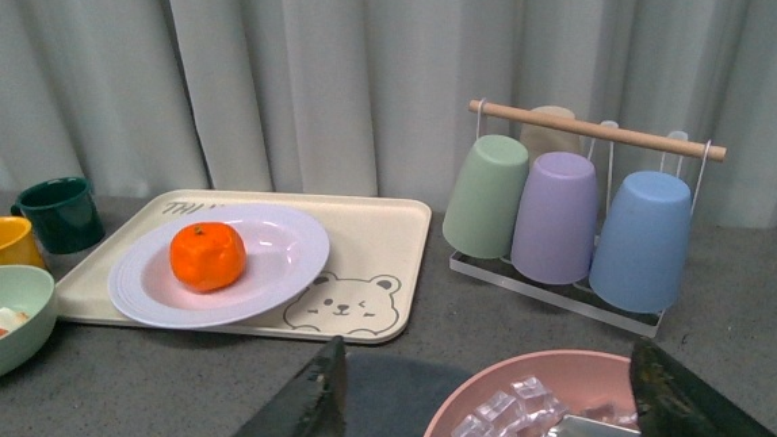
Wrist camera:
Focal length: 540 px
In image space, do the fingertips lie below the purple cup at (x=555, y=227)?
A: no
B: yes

B

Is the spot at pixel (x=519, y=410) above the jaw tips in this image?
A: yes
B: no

B

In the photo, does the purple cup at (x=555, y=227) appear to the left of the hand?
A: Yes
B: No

B

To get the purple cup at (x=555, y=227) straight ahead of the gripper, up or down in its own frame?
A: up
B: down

B

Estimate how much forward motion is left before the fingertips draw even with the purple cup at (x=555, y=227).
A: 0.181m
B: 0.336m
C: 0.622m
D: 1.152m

B

